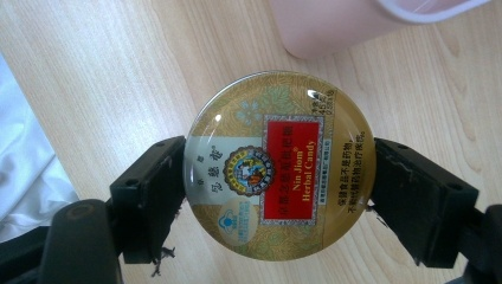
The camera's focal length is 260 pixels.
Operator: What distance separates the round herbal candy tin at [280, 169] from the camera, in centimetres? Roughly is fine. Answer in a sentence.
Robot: In this image, the depth of the round herbal candy tin at [280, 169] is roughly 8 centimetres.
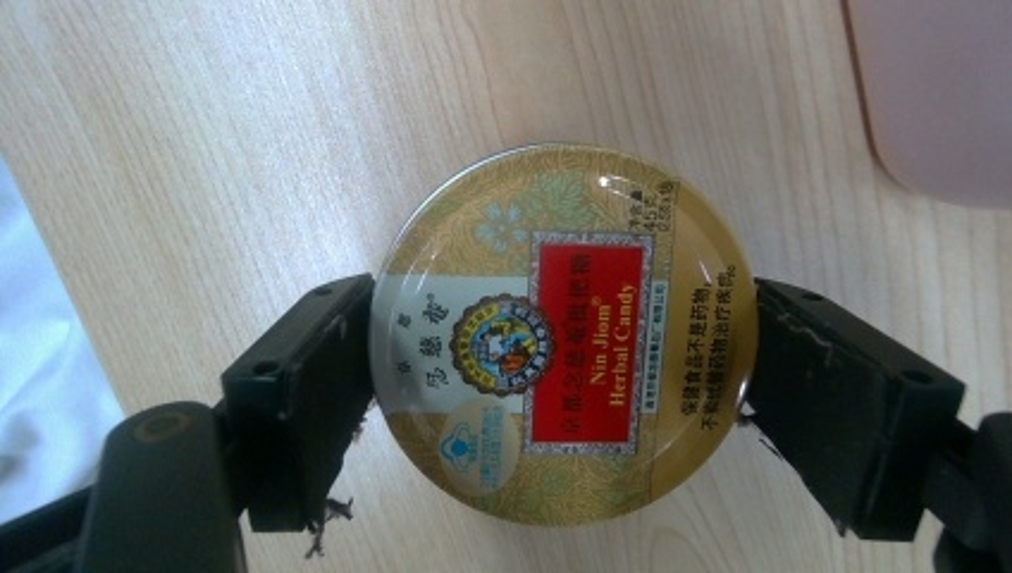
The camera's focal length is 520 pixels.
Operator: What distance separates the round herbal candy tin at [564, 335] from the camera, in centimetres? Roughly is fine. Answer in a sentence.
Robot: In this image, the depth of the round herbal candy tin at [564, 335] is roughly 8 centimetres.
